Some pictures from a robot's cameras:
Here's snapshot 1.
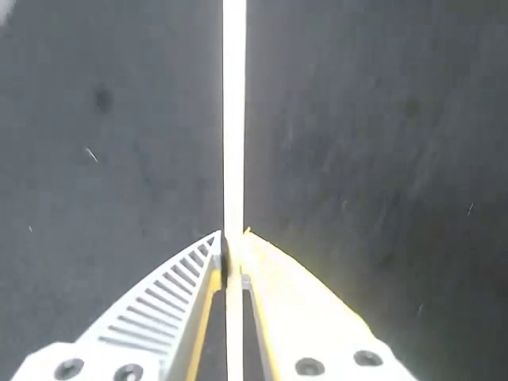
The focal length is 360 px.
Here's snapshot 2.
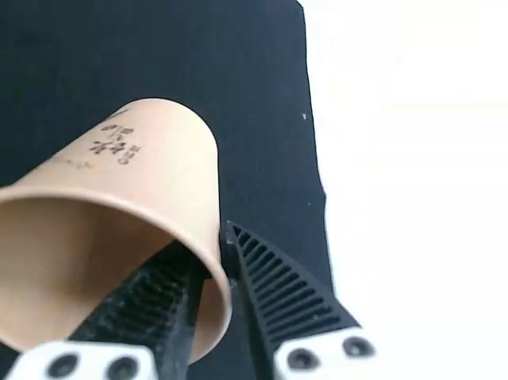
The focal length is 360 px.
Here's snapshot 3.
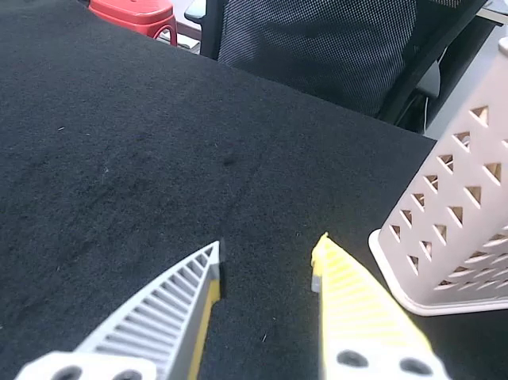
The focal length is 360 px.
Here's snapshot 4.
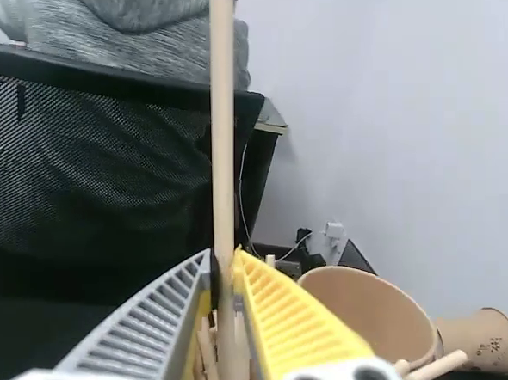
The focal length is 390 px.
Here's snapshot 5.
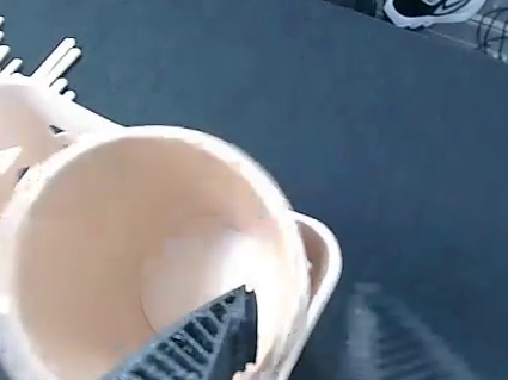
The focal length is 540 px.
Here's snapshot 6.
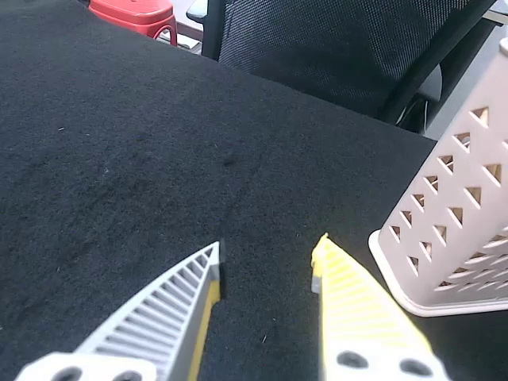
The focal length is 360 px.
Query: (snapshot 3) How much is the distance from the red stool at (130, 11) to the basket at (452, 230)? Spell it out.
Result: One hundred fifty-four centimetres
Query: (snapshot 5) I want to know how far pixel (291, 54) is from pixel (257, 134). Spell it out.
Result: Seven centimetres
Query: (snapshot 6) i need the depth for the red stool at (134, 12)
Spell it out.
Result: One hundred forty-three centimetres
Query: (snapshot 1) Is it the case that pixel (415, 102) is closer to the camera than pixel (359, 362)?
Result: No
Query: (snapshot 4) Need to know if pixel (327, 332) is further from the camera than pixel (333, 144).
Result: No
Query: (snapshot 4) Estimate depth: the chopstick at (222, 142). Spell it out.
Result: Thirteen centimetres
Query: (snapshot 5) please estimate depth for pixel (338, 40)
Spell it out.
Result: Forty-one centimetres
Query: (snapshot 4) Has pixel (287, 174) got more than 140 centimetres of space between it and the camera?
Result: Yes
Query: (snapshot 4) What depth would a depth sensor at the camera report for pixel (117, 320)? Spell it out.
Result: Nine centimetres
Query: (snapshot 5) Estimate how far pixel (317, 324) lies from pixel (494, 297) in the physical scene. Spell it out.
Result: Eleven centimetres
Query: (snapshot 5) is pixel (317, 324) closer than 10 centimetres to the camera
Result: No
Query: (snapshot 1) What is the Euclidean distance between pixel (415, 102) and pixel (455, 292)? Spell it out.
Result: Sixteen centimetres
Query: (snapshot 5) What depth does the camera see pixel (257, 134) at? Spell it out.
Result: Thirty-eight centimetres
